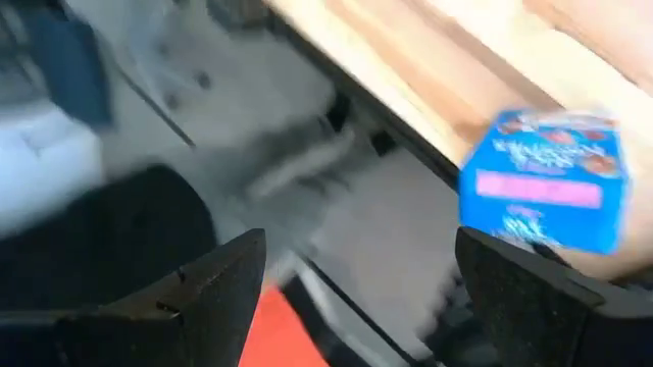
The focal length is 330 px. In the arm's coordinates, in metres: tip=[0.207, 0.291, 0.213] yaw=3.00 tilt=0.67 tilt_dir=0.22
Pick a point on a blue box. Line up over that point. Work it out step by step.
Blue box: at (545, 178)
Spot straight below the gripper: (513, 85)
Gap right in the image ~ 0.043 m
Gap up in the image ~ -0.012 m
Image right, in the arm's axes = (cos(yaw), sin(yaw)) = (cos(3.00), sin(3.00)) = (-0.990, 0.141)
Image up, in the arm's axes = (-sin(yaw), cos(yaw)) = (-0.141, -0.990)
Move = gap right * image right + gap up * image up = 0.043 * (-0.990, 0.141) + (-0.012) * (-0.141, -0.990) = (-0.041, 0.018) m
Target = tip + move = (0.207, 0.291) + (-0.041, 0.018) = (0.166, 0.309) m
Length of the move = sqrt((-0.041)**2 + 0.018**2) = 0.045 m
Already lined up (within 0.02 m)? 0.045 >= 0.02, so no
